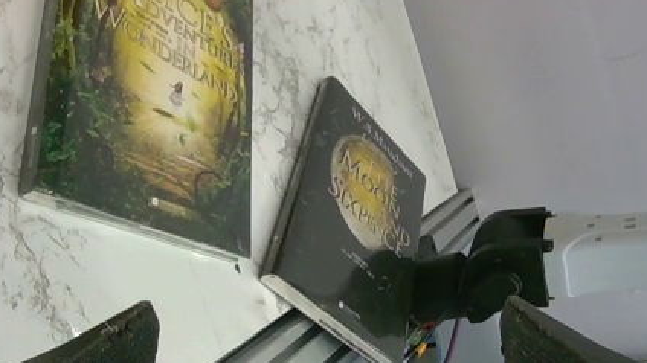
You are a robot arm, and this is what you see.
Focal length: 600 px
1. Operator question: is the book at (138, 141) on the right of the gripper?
No.
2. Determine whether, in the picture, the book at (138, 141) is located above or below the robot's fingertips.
Above.
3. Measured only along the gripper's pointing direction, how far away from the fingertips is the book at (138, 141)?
16.8 centimetres.
